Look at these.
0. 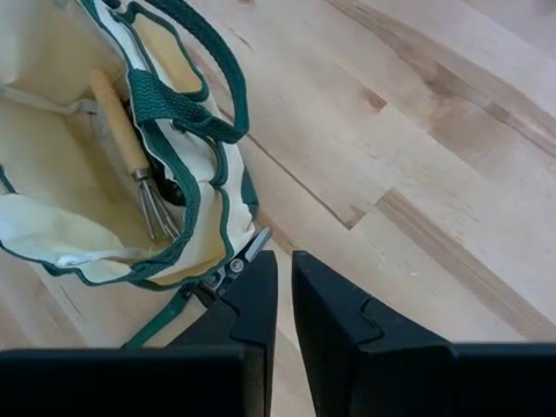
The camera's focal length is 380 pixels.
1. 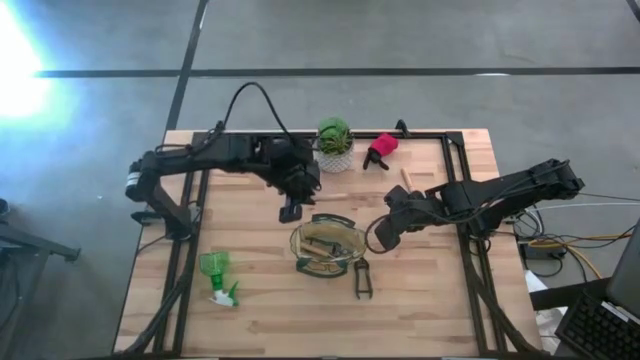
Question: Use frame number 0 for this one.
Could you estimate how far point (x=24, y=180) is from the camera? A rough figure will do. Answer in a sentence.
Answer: The distance between the lens and point (x=24, y=180) is 221 mm.

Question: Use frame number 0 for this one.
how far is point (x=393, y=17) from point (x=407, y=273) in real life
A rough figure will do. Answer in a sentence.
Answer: Measured point to point, point (x=407, y=273) and point (x=393, y=17) are 190 mm apart.

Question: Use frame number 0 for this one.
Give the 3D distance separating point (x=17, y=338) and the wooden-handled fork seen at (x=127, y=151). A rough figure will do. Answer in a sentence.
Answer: A string stretched from point (x=17, y=338) to the wooden-handled fork seen at (x=127, y=151) would measure 209 mm.

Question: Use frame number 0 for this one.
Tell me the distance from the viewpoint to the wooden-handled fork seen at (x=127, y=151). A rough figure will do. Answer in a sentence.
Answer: The camera's distance to the wooden-handled fork seen at (x=127, y=151) comes out to 285 mm.

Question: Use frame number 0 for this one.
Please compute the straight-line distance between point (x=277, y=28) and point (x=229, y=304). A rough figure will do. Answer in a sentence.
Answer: distance from point (x=277, y=28) to point (x=229, y=304) is roughly 287 mm

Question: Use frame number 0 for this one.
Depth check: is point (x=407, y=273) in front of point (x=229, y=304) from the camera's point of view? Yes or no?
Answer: No.

